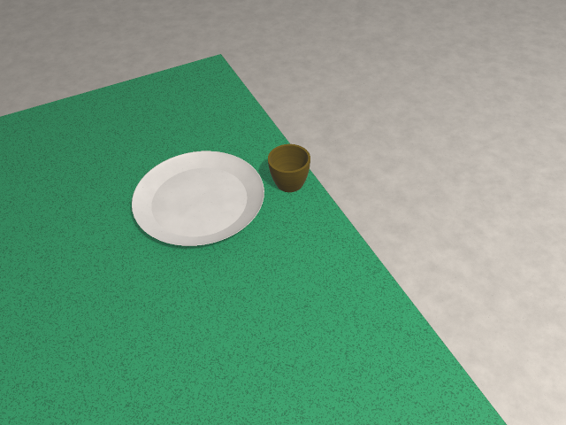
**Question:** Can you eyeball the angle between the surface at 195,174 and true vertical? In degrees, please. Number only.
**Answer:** 90

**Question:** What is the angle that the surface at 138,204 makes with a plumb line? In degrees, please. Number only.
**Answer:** 63

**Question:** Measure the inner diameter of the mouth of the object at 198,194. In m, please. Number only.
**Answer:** 0.25

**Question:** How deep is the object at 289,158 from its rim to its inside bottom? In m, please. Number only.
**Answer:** 0.06

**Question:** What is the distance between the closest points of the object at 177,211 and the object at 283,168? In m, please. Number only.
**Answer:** 0.02

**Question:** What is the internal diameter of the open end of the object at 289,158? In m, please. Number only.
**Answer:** 0.07

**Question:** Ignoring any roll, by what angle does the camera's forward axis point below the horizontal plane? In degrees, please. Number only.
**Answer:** 47

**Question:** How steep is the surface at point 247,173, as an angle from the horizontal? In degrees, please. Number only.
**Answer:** 24

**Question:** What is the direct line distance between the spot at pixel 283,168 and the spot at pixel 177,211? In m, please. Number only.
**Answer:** 0.22

